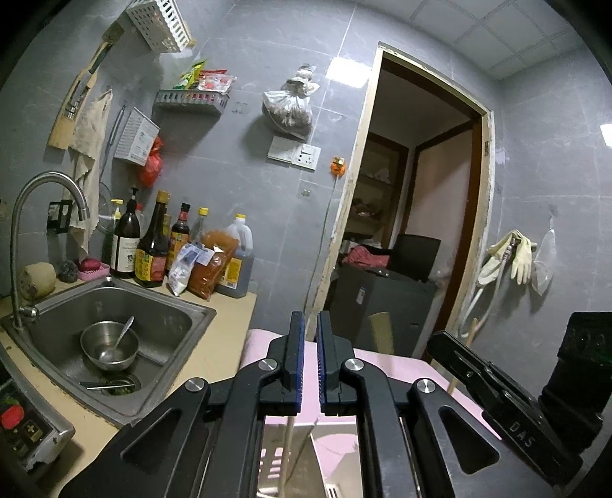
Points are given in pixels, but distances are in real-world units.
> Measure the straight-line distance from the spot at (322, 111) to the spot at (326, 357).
86.8 centimeters
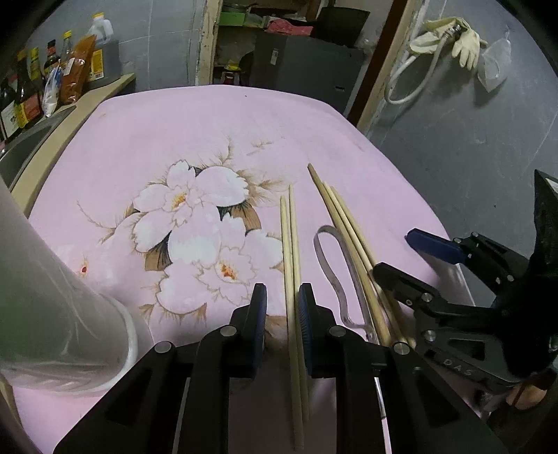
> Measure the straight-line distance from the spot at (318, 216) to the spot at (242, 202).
6.3 centimeters
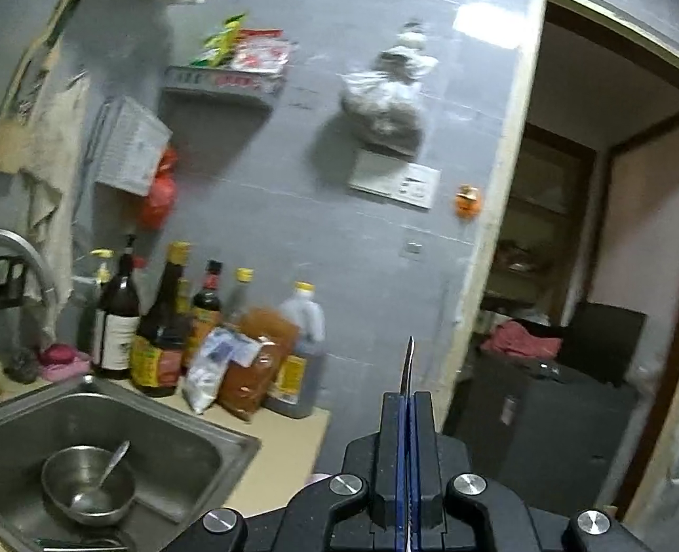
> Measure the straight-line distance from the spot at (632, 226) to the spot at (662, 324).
58.3 centimeters
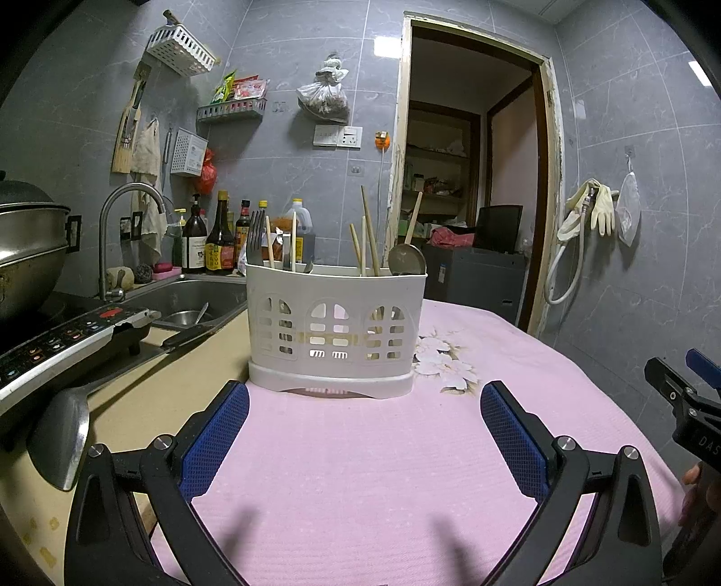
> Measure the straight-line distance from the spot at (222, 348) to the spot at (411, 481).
28.3 centimeters
